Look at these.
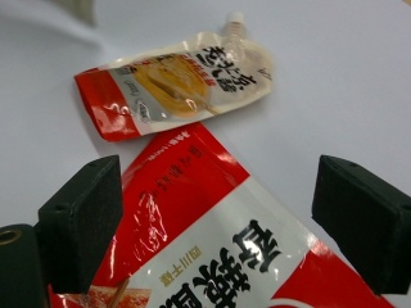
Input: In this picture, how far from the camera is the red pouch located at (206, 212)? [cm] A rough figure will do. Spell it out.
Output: Sixteen centimetres
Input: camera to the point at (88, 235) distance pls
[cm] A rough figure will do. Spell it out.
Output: Seven centimetres
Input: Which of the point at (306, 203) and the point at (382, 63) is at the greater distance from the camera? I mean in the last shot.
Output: The point at (382, 63)
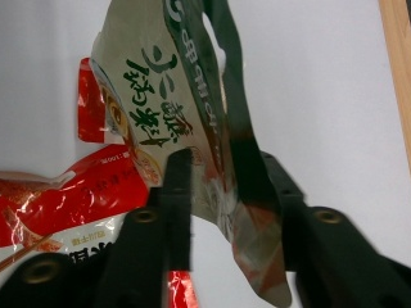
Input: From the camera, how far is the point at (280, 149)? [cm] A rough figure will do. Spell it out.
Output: Thirty-two centimetres
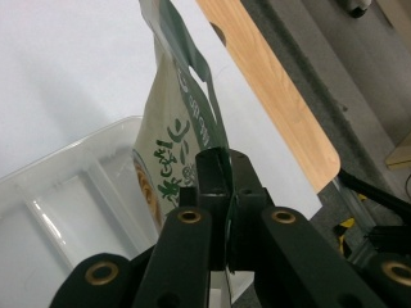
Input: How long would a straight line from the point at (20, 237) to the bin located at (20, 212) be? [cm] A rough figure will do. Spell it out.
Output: Two centimetres
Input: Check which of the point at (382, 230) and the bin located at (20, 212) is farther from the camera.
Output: The point at (382, 230)
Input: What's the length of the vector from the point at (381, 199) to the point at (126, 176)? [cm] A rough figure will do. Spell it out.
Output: One hundred thirteen centimetres
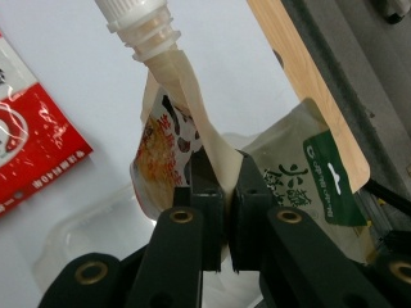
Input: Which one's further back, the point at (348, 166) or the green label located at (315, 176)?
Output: The point at (348, 166)
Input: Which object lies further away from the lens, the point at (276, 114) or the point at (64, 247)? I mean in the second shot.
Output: The point at (276, 114)
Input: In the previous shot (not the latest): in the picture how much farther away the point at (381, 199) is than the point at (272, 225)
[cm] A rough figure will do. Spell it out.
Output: One hundred three centimetres
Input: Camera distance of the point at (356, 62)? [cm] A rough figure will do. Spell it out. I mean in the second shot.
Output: Thirty-seven centimetres
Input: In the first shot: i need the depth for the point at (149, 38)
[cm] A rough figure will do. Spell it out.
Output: Twenty-five centimetres
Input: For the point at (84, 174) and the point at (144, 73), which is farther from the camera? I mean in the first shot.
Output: The point at (144, 73)
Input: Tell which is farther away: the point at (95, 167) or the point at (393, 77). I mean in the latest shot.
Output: The point at (393, 77)
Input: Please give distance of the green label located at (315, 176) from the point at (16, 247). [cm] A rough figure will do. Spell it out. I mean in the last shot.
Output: Twenty-eight centimetres
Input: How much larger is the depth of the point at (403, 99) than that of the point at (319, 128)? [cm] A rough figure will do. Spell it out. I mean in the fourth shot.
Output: One hundred twenty-seven centimetres
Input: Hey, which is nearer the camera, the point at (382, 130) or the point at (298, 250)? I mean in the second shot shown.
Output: The point at (298, 250)
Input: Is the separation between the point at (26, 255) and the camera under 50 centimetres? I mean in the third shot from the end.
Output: Yep
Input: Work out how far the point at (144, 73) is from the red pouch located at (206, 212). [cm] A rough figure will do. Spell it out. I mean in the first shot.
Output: Eleven centimetres
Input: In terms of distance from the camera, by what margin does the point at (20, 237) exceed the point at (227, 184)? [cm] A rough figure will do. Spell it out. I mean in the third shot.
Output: Thirteen centimetres
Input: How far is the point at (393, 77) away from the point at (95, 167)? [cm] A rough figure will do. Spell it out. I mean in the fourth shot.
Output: One hundred sixty-seven centimetres
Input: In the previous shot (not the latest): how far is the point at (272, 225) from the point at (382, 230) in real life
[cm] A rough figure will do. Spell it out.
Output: One hundred thirty-four centimetres
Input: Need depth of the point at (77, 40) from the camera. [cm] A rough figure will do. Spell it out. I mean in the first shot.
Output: Twenty-four centimetres
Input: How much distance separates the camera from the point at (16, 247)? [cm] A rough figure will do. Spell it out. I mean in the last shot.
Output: Twenty-six centimetres
